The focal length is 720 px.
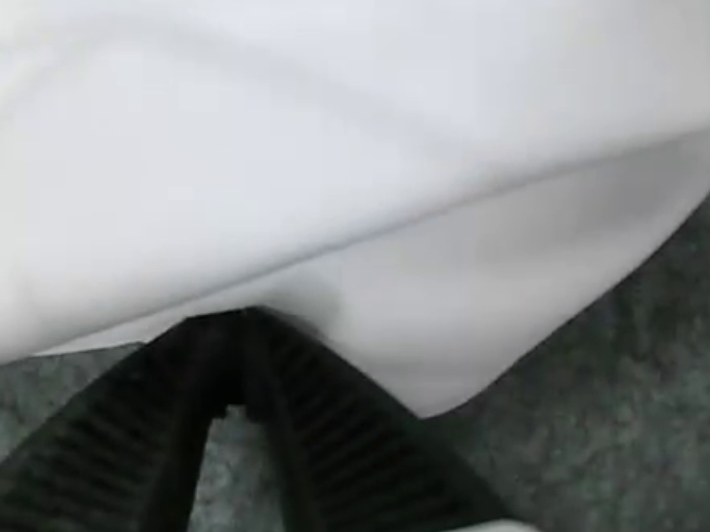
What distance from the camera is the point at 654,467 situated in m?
0.143

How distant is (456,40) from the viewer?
11.4 centimetres

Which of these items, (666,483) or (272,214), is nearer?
(272,214)

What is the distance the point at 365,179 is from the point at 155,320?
0.044 metres

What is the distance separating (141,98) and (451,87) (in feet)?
0.162

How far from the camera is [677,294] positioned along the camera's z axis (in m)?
0.144

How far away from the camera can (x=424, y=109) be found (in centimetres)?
11.3

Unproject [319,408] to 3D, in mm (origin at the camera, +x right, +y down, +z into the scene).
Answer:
(-5, 19, 100)

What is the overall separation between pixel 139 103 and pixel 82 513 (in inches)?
2.49

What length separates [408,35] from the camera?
0.115 meters

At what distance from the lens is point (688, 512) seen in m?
0.144

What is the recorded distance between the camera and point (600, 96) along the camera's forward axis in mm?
115

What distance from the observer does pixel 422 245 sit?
0.124m

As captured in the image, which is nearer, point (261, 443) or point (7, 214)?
point (7, 214)

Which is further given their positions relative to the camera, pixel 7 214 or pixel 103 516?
pixel 7 214

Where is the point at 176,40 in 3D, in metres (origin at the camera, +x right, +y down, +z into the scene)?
(-0.029, -0.036, 0.114)

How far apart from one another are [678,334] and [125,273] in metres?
0.102
